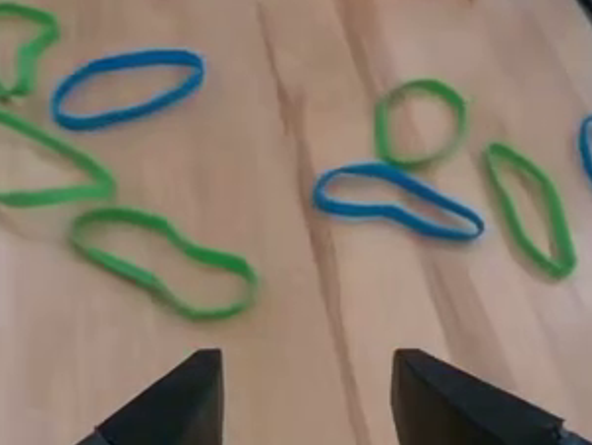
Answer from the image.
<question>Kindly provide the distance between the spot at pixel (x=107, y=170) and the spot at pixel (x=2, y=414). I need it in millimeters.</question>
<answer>around 108 mm</answer>
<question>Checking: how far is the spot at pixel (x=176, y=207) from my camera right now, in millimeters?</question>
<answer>around 255 mm</answer>
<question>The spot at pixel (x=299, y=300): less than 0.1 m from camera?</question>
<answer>no</answer>
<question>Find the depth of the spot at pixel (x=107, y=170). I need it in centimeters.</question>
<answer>around 25.7 cm</answer>
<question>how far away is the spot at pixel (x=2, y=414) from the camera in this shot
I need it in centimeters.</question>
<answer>around 18.7 cm</answer>
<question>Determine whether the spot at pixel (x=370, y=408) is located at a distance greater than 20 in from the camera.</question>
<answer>no</answer>
